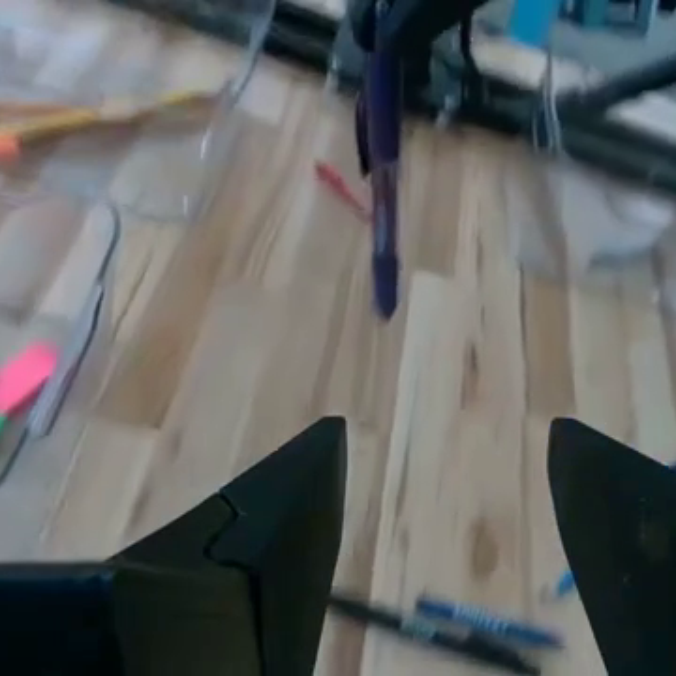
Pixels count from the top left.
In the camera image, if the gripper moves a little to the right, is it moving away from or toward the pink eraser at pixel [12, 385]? away from
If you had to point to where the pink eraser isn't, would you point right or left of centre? right
